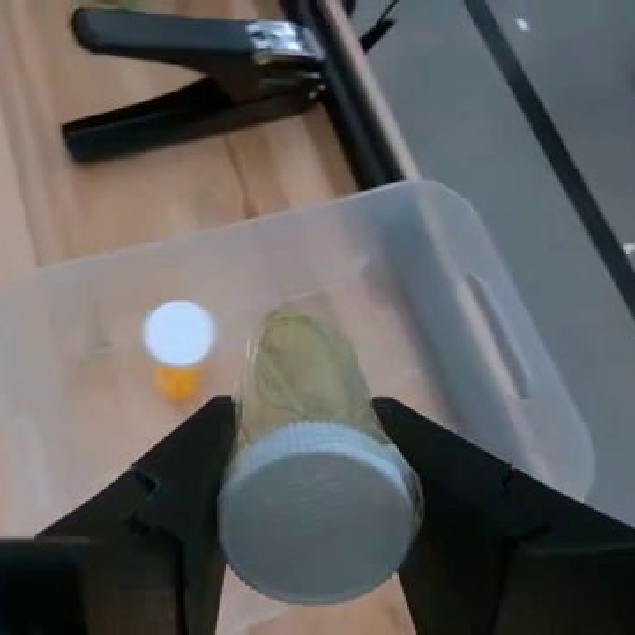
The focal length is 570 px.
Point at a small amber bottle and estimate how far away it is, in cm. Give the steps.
Location: (180, 350)
Opposite edges: (147, 351), (209, 351)
Size in pixels = 209 - 147 = 62 px
Real size ≈ 2.3 cm
Distance = focal length · real size / size in pixels = 570 · 2.3 / 62 = 21.1 cm
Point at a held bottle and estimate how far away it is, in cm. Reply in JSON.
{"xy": [313, 448], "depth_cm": 7.0}
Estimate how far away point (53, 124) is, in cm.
31.2
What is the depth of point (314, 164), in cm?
33.0
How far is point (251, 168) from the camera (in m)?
0.32
